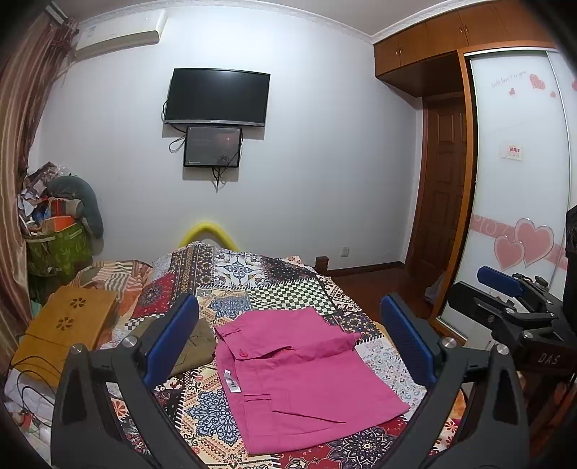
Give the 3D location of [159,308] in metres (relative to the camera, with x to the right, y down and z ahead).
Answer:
(-0.407, 0.238, 0.580)

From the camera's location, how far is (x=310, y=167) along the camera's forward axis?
1740 millimetres

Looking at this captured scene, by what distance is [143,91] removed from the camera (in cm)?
112.9

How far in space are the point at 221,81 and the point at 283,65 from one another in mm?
536

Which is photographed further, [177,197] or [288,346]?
[177,197]

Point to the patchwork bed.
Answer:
(274, 285)

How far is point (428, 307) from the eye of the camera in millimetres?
1558

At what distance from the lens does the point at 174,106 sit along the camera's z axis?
3.948 ft

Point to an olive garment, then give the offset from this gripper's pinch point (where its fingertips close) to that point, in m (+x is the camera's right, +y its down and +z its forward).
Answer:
[191, 346], offset (-0.234, 0.239, 0.312)

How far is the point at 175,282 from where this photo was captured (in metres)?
0.700

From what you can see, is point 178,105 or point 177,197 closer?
point 178,105

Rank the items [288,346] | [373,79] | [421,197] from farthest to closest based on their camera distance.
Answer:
1. [421,197]
2. [373,79]
3. [288,346]

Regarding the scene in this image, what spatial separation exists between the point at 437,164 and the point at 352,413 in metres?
2.328

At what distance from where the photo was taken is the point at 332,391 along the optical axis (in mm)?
337

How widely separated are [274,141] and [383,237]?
149.1 cm

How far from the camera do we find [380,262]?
233.7 centimetres

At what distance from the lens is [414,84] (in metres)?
1.587

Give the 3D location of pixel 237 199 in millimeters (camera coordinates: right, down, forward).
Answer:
(-389, -245, 1620)

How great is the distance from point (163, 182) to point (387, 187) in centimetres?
201.8
